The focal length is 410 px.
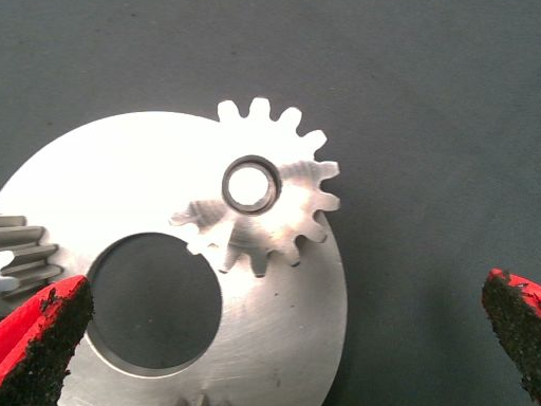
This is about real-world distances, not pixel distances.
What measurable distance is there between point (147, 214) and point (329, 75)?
0.276ft

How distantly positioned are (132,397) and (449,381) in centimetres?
11.1

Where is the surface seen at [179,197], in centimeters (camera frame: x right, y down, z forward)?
(-3.2, -0.2, 14.2)

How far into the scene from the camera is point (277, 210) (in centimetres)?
11.4

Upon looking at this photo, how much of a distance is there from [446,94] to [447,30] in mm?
25

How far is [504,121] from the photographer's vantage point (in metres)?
0.152

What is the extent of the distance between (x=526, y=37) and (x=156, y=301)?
0.557ft

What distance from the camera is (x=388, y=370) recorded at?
0.482 feet

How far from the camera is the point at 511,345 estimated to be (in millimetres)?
90

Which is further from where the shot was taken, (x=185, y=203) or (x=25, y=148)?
(x=25, y=148)

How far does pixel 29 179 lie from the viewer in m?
0.142

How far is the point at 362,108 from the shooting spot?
152 millimetres

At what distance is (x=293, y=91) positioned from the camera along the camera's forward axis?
0.492ft

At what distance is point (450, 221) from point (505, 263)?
24 mm

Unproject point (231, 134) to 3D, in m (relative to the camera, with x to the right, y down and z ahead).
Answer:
(-0.011, -0.019, 0.113)

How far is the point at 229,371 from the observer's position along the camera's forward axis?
0.142 metres

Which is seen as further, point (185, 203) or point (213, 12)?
point (213, 12)

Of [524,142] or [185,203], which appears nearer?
[185,203]

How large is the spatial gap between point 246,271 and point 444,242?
7.2cm

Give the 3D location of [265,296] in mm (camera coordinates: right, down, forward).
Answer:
(-2, 32, 142)

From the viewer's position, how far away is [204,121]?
143 millimetres
